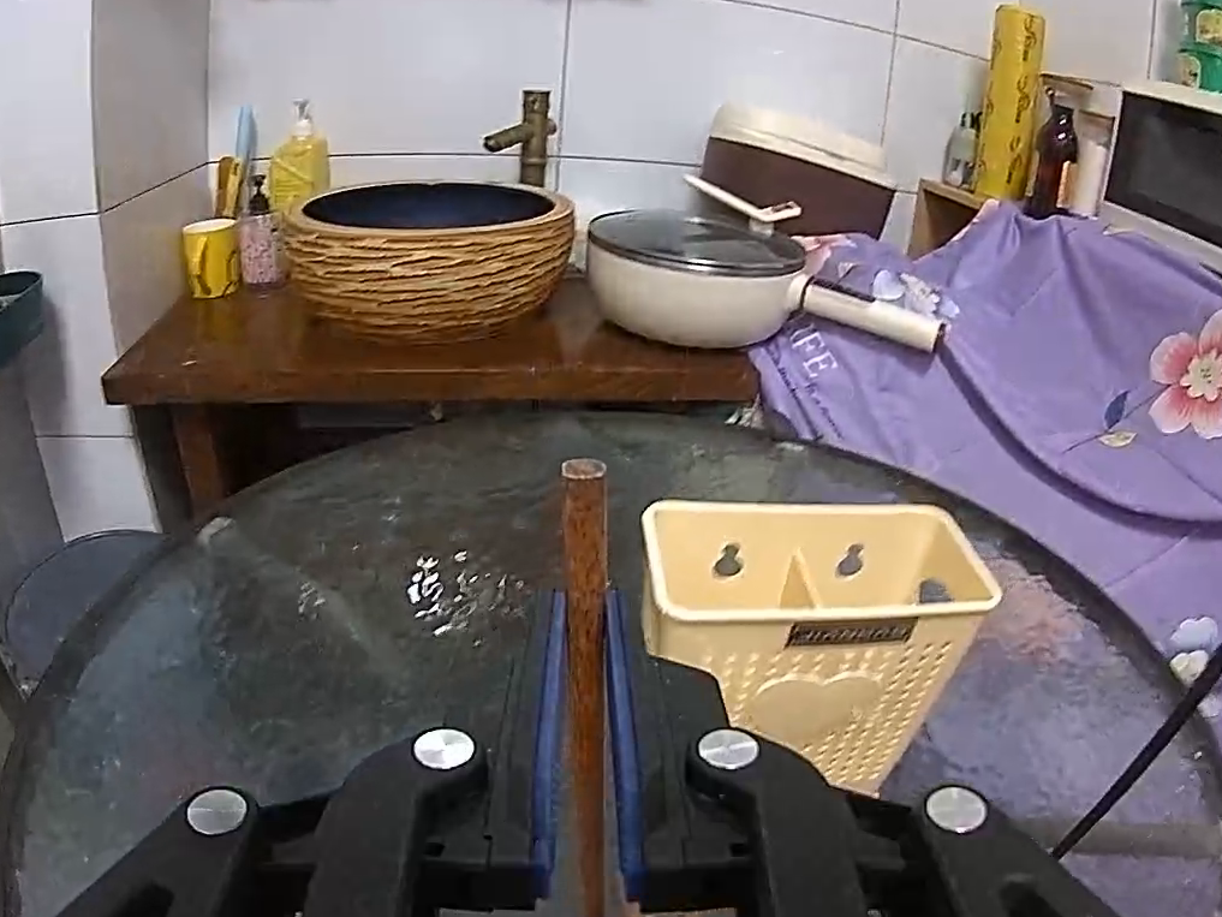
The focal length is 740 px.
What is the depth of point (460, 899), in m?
0.064
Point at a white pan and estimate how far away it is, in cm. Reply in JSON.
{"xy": [667, 277], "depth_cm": 83.8}
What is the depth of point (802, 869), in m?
0.057
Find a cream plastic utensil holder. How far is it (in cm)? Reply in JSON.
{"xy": [821, 645], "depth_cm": 26.4}
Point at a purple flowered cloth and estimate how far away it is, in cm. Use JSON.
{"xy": [1108, 396], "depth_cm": 77.8}
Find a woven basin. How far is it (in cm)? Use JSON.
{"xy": [394, 260], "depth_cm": 78.4}
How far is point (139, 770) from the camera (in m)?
0.317
